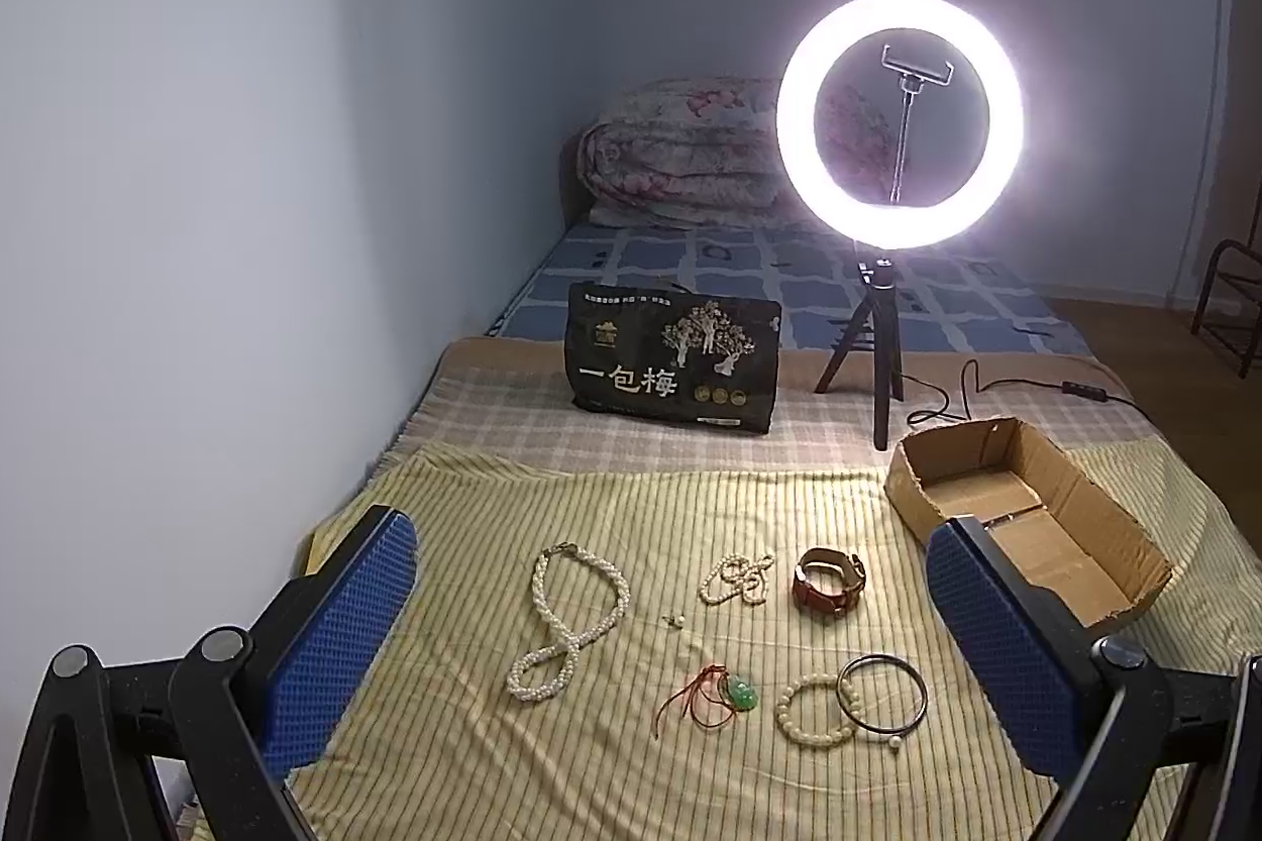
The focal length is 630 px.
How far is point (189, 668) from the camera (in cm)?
5.7
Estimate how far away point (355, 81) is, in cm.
53.1
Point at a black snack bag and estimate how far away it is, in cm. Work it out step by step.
Pixel: (674, 359)
Edge pixels: (565, 339), (777, 368)
Size in the image = √((777 - 565)² + (368 - 339)²) = 214 px
Actual size ≈ 23.6 cm
Depth = focal length × actual size / size in the image = 630 × 23.6 / 214 = 69.5 cm
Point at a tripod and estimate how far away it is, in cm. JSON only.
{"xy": [884, 333], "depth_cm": 65.0}
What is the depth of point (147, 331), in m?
0.305
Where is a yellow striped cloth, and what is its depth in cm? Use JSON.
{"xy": [624, 814], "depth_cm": 30.4}
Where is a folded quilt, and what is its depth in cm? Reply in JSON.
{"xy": [685, 147], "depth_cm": 131.4}
